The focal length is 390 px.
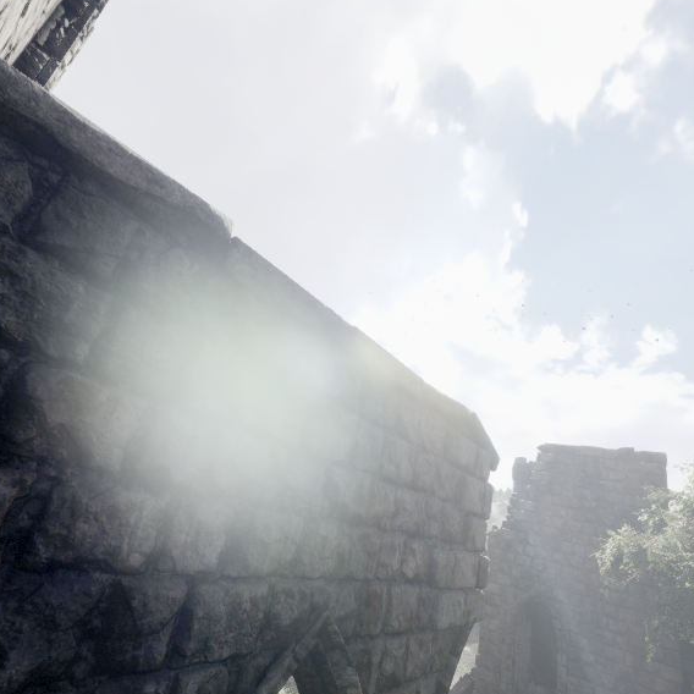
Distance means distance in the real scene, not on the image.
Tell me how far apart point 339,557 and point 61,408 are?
7.13ft

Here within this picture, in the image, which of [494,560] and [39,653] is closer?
[39,653]

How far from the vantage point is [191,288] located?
7.20 feet

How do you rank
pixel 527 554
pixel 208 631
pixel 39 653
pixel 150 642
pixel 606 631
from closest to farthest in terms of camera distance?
1. pixel 39 653
2. pixel 150 642
3. pixel 208 631
4. pixel 606 631
5. pixel 527 554

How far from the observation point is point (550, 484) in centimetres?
1577

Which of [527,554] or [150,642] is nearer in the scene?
[150,642]

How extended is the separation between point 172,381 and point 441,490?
10.7 feet

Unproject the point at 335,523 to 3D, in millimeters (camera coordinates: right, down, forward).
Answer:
(-90, 1345, 2924)

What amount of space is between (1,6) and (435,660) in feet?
18.1

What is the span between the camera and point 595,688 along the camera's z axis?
12.5 m

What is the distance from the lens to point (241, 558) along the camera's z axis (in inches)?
89.9

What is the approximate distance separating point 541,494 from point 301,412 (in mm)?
16398

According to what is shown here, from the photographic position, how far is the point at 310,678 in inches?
108

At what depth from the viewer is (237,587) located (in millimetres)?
2247

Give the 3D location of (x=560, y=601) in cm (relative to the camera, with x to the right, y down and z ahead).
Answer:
(776, 930, 1395)

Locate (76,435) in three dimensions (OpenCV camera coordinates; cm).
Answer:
(-120, 39, 171)

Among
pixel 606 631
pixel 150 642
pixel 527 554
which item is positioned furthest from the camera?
pixel 527 554

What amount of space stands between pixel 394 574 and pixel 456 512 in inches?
52.9

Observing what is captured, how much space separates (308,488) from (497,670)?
659 inches

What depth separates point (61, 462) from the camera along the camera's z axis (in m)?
1.66

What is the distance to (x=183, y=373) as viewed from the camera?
2118 millimetres

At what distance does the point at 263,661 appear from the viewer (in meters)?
2.33

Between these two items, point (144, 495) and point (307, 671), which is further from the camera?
point (307, 671)
